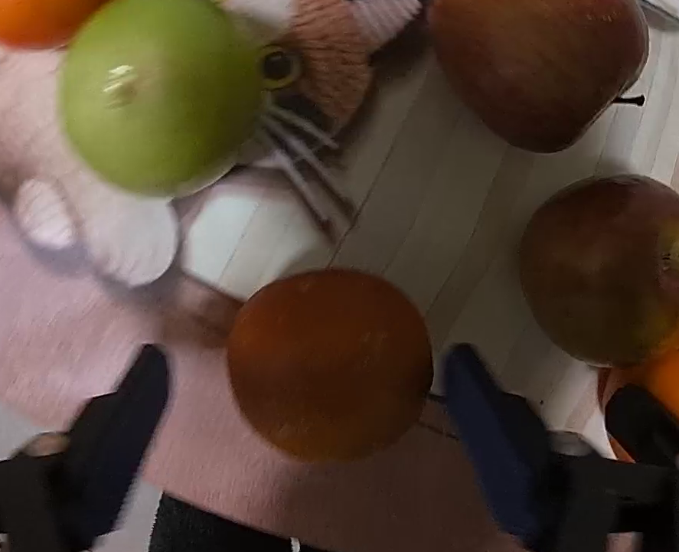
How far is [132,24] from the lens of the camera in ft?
0.268

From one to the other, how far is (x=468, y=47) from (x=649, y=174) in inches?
4.66

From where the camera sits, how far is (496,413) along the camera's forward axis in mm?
88

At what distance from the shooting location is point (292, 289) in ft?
0.378

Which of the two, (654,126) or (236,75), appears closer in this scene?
(236,75)

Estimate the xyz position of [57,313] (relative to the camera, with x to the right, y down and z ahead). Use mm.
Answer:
(-96, 15, 140)

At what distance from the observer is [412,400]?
0.112 meters

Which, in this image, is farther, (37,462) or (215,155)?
(215,155)

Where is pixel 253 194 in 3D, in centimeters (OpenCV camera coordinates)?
(-2.7, -2.6, 14.6)

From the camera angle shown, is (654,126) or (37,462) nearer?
(37,462)

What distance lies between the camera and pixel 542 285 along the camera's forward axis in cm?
13.5

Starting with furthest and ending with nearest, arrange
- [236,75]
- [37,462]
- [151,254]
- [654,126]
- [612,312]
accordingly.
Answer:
[654,126] > [151,254] > [612,312] > [236,75] > [37,462]

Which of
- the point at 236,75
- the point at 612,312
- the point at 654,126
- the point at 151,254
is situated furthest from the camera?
the point at 654,126

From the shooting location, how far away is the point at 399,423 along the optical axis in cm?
11.3

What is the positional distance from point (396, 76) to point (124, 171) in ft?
0.314

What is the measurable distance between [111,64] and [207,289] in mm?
81

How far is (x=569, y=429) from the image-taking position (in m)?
0.180

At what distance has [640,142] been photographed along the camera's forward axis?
0.550ft

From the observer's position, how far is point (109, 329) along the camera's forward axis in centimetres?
14.4

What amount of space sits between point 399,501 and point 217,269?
0.374 feet

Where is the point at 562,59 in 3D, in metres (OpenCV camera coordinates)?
(0.057, -0.052, 0.099)

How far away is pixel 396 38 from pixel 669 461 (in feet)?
0.532

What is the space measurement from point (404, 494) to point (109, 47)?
0.578 ft
